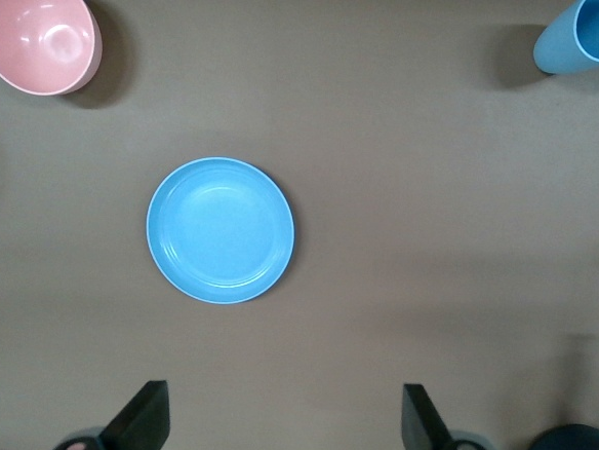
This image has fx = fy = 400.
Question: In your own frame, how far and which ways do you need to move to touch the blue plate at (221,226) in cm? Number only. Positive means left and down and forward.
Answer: (+11.6, -4.5, +39.3)

